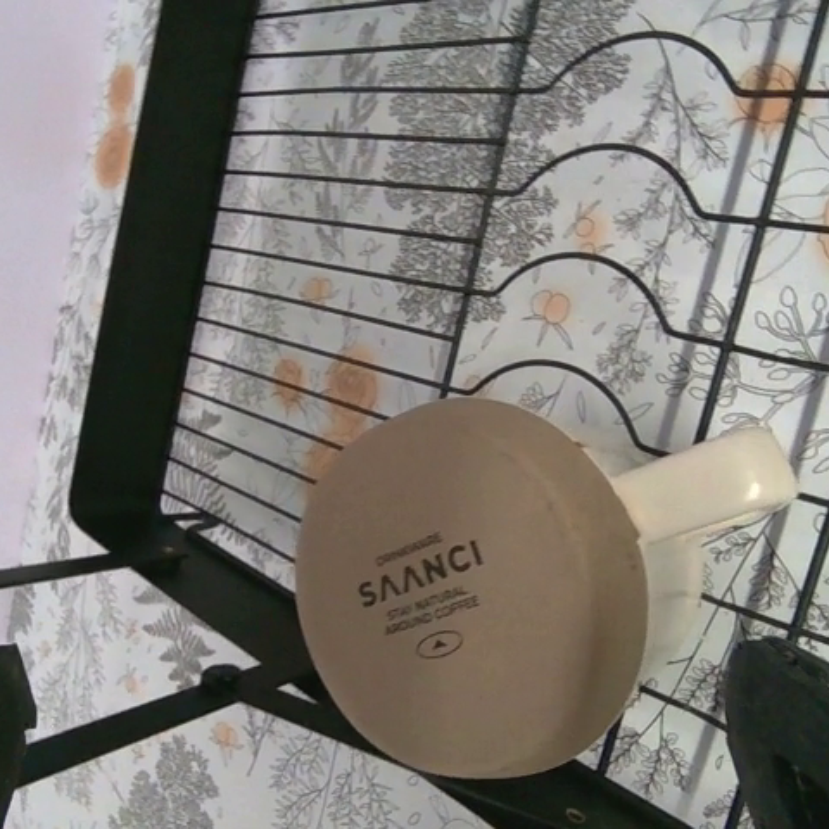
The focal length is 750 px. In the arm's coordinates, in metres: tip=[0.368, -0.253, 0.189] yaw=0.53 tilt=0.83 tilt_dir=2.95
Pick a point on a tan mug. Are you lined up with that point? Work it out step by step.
Tan mug: pixel (470, 586)
Where the gripper would land if lowered straight down: (612, 597)
Error right in the image ≈ -0.030 m
Error up in the image ≈ 0.000 m
Image right, in the arm's axes = (cos(yaw), sin(yaw)) = (cos(0.53), sin(0.53)) = (0.863, 0.506)
Image up, in the arm's axes = (-sin(yaw), cos(yaw)) = (-0.506, 0.863)
Move = error right · image right + error up · image up = -0.030 · (0.863, 0.506) + 0.000 · (-0.506, 0.863) = (-0.026, -0.015) m
Target = tip + move = (0.368, -0.253) + (-0.026, -0.015) = (0.342, -0.268) m
Distance to move = √((-0.026)² + (-0.015)²) = 0.030 m
Lined up (within 0.02 m)? 0.030 ≥ 0.02, so no
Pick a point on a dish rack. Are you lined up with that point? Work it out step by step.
Dish rack: pixel (142, 259)
Where the gripper would land if lowered straight down: (612, 597)
Error right in the image ≈ -0.225 m
Error up in the image ≈ 0.122 m
Image right, in the arm's axes = (cos(yaw), sin(yaw)) = (cos(0.53), sin(0.53)) = (0.863, 0.506)
Image up, in the arm's axes = (-sin(yaw), cos(yaw)) = (-0.506, 0.863)
Move = error right · image right + error up · image up = -0.225 · (0.863, 0.506) + 0.122 · (-0.506, 0.863) = (-0.256, -0.009) m
Target = tip + move = (0.368, -0.253) + (-0.256, -0.009) = (0.112, -0.262) m
Distance to move = √((-0.256)² + (-0.009)²) = 0.256 m
Lined up (within 0.02 m)? 0.256 ≥ 0.02, so no
